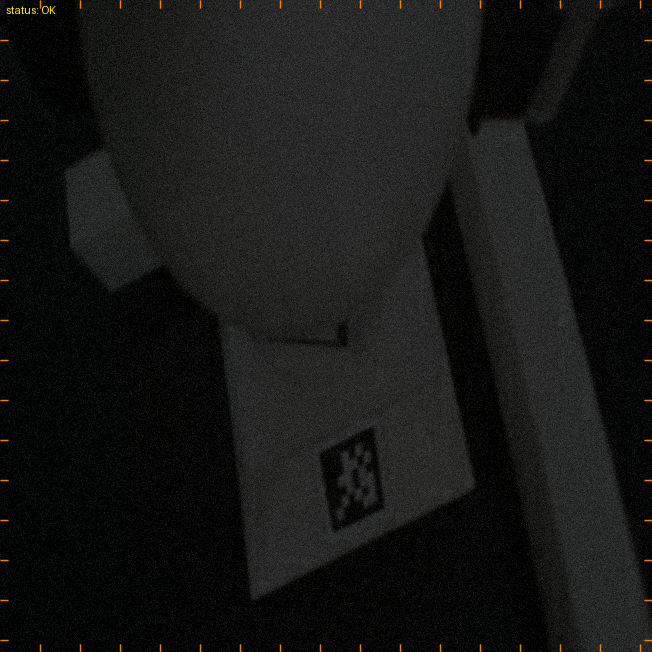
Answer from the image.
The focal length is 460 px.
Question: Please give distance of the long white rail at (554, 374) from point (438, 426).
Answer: 4.2 cm

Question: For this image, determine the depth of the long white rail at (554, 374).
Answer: 15.8 cm

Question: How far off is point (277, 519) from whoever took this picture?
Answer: 17.7 cm

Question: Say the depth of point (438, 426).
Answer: 17.8 cm

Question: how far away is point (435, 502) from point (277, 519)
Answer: 6.0 cm

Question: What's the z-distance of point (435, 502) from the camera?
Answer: 17.5 cm

